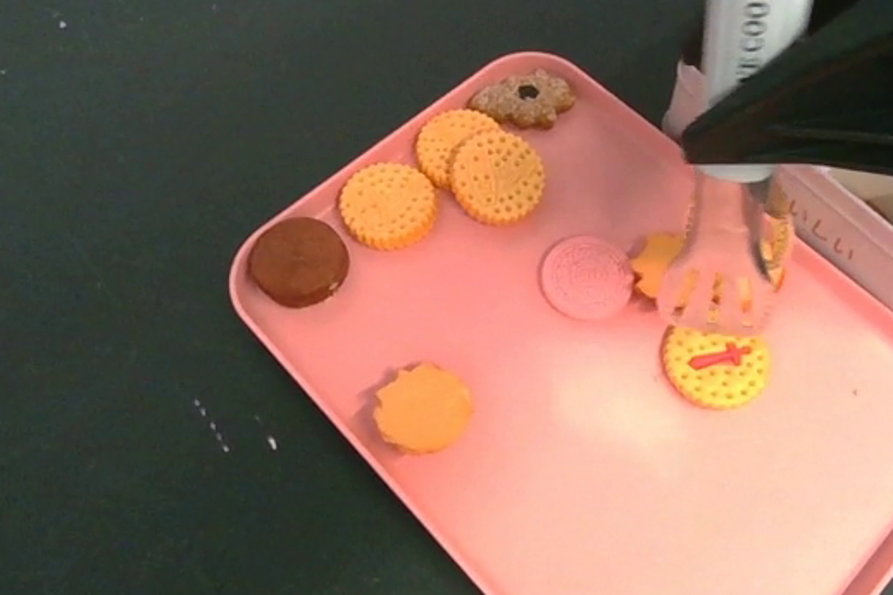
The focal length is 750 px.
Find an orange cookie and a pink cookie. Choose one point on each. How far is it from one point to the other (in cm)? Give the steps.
Orange cookie: at (385, 199), depth ≈ 37.1 cm
Pink cookie: at (583, 268), depth ≈ 36.5 cm
Difference in the image plane ≈ 10.3 cm
Depth difference = 37.1 - 36.5 = 0.6 cm
Distance = √(difference in the image plane² + depth difference²) = √(10.3² + 0.6²) = 10.3 cm
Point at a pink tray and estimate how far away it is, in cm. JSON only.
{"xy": [685, 537], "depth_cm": 31.1}
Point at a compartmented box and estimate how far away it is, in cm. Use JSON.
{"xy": [862, 212], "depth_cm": 32.5}
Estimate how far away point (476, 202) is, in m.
0.36
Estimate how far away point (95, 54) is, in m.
0.43
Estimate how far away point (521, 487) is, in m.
0.32
